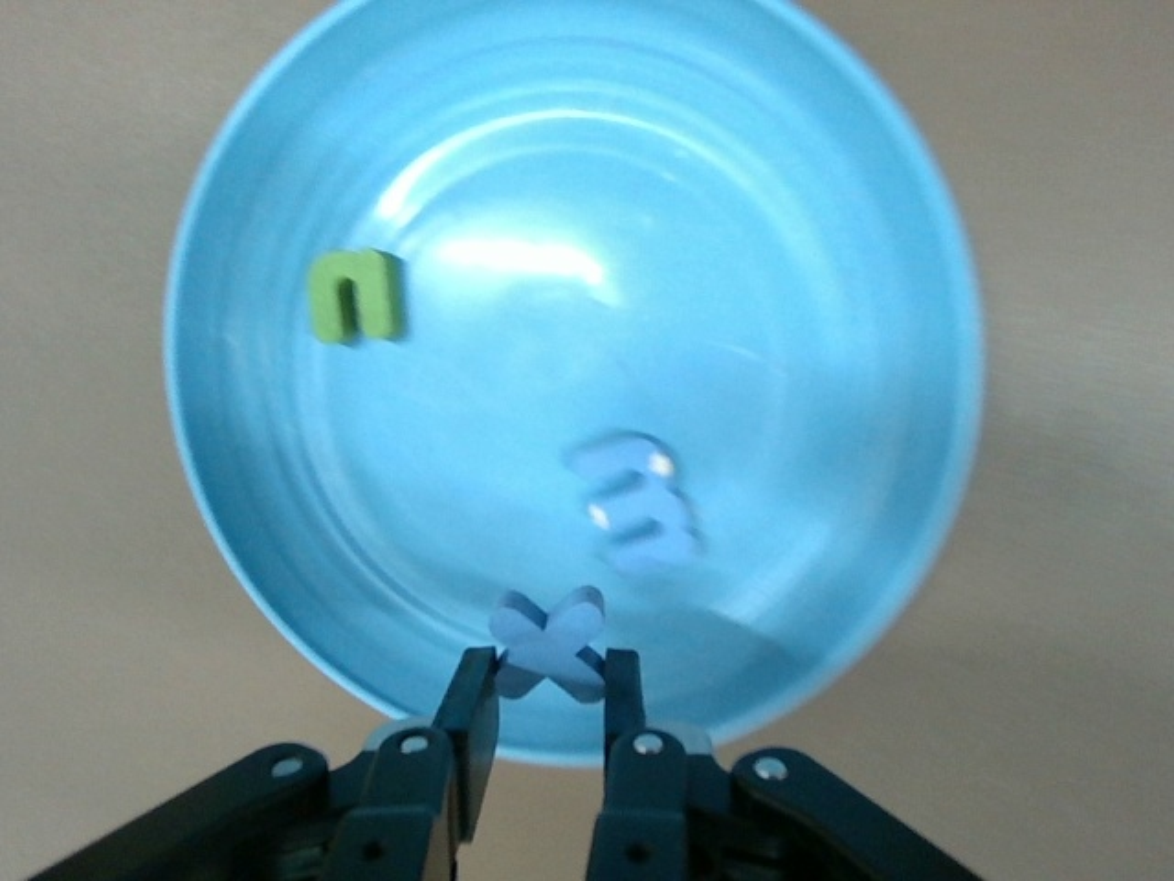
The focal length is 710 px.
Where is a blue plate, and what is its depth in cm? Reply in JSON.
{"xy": [670, 224], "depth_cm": 18.0}
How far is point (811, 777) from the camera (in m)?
0.108
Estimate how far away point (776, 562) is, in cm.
19.2
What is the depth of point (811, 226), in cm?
17.1
